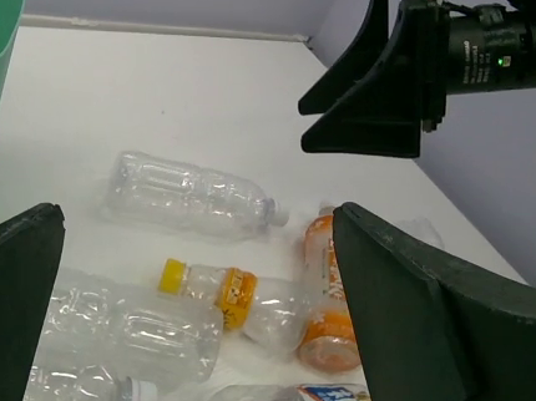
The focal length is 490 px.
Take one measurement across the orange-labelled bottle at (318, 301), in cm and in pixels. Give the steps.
Actual span ≈ 16.1 cm
Edge pixels: (306, 232), (332, 374)
Span in pixels = sqrt((332 - 306)^2 + (374 - 232)^2) = 144 px
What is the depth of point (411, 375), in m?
0.09
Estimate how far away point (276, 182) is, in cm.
67.0
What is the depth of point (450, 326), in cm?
7.4
